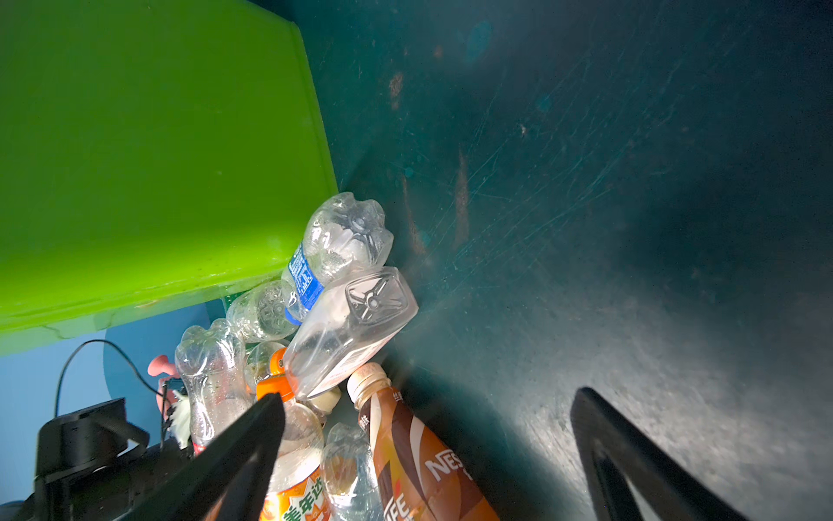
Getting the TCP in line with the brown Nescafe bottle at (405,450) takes 7mm left and 113mm down.
